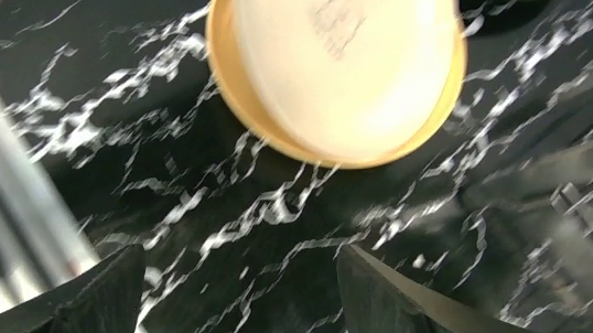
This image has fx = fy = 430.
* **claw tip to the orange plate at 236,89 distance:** 18.3 cm
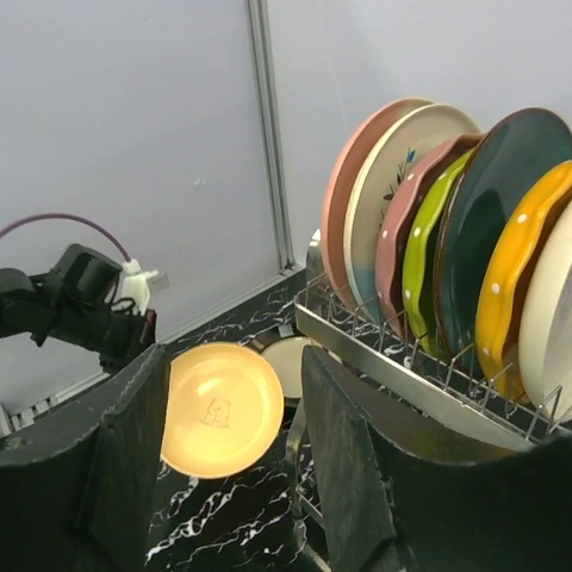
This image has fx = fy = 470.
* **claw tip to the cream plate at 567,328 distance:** 27.1 cm
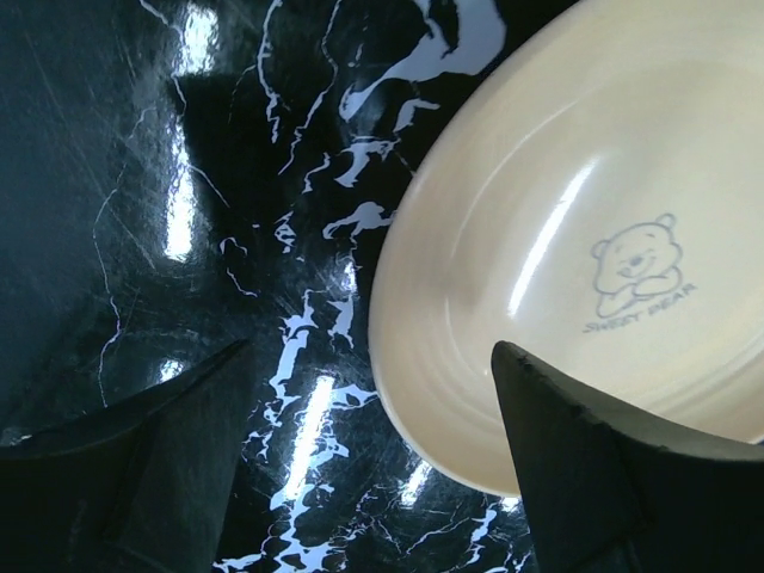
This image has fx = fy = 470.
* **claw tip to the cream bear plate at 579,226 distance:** 7.9 cm
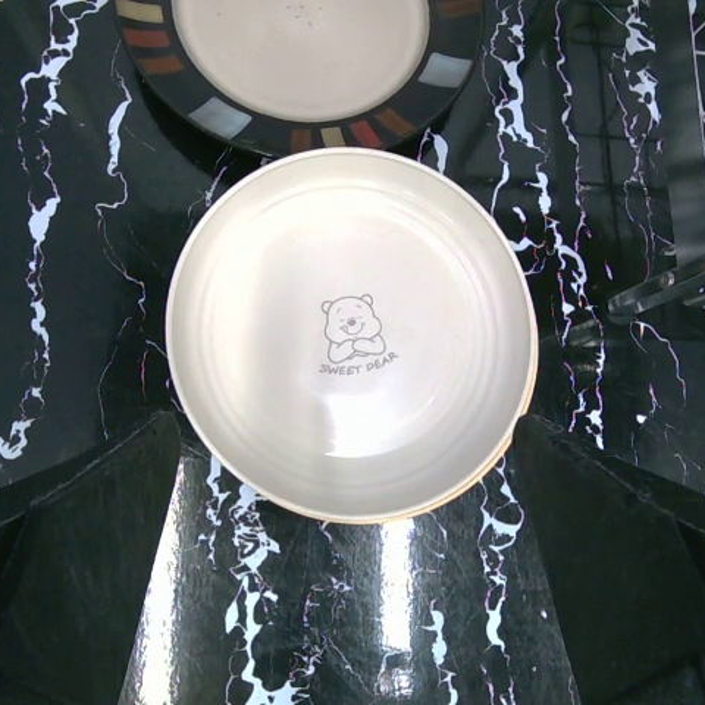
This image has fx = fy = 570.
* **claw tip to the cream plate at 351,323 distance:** 17.9 cm
